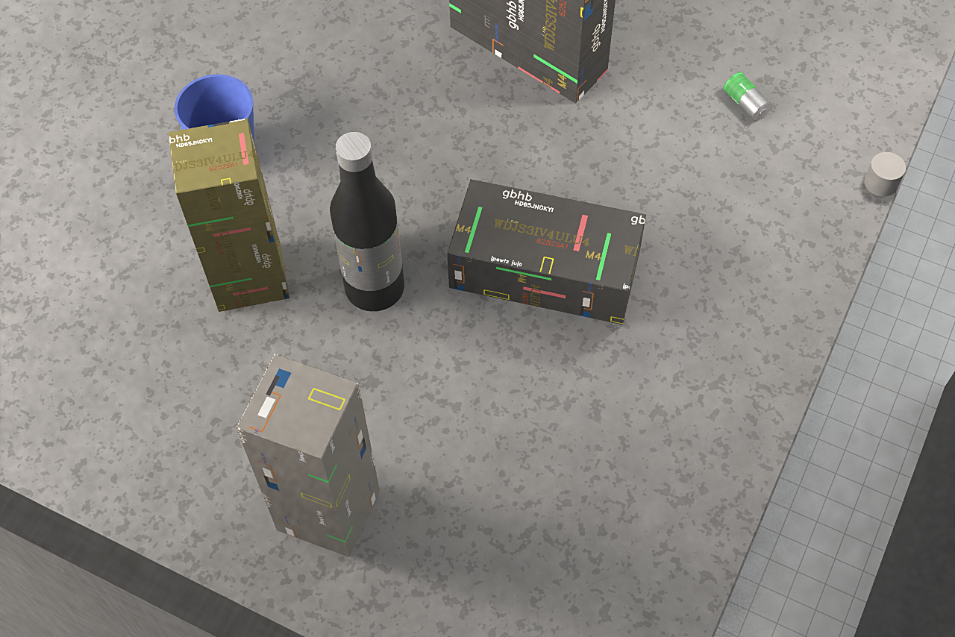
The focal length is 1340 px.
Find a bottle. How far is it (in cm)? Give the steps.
Pixel: (365, 229)
Endpoints: (332, 226), (396, 217)
Size in pixels = √((396 − 332)² + (226 − 217)²) = 65 px
Actual size ≈ 5.8 cm
Distance = focal length × actual size ÷ size in pixels = 1340 × 5.8 ÷ 65 = 119.6 cm
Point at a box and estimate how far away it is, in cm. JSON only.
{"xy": [311, 453], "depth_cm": 101.3}
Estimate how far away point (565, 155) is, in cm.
142.0
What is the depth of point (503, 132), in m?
1.436
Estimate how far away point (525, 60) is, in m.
1.458
